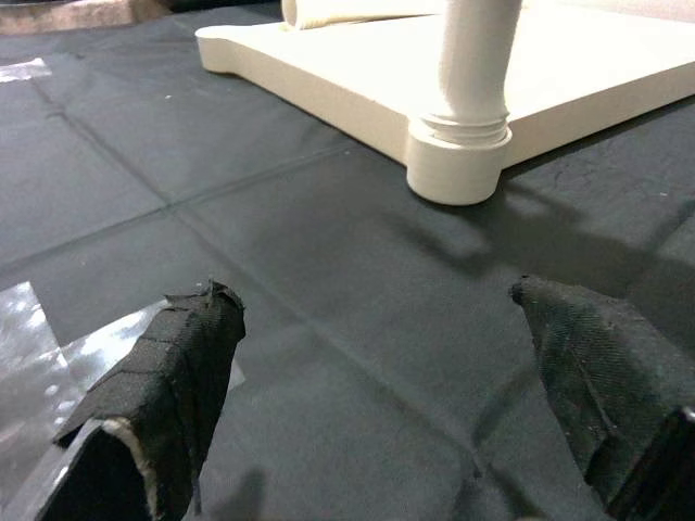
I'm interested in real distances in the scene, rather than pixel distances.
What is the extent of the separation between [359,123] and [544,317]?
0.22 metres

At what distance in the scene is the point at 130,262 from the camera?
194 millimetres

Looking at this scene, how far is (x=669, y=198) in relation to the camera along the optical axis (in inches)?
9.39

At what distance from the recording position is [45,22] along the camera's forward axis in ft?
2.81

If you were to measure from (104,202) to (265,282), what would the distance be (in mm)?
112

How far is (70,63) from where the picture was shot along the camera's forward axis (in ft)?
1.48

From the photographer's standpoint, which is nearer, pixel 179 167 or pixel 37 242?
pixel 37 242

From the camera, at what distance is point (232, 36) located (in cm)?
39.7

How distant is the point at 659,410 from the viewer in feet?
0.20

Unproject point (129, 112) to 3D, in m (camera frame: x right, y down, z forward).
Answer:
(-0.163, -0.116, 0.334)

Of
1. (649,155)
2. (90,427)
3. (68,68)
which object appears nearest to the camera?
(90,427)

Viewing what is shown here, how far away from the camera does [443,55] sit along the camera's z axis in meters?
0.20

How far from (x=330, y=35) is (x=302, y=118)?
14.8cm

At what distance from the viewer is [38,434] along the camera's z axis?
0.13 metres

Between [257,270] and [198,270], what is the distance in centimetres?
2.6

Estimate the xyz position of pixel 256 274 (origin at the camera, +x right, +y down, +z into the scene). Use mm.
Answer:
(-37, 4, 188)

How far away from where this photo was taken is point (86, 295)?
17.9 centimetres

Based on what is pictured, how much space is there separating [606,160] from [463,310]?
17.9cm

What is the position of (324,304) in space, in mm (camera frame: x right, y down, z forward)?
(-8, 15, 174)

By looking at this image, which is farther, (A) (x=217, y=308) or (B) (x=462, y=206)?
(B) (x=462, y=206)

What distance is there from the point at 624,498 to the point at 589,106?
282mm

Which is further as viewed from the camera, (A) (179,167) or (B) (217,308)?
(A) (179,167)

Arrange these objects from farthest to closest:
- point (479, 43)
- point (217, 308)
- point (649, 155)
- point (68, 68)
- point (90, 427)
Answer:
point (68, 68), point (649, 155), point (479, 43), point (217, 308), point (90, 427)
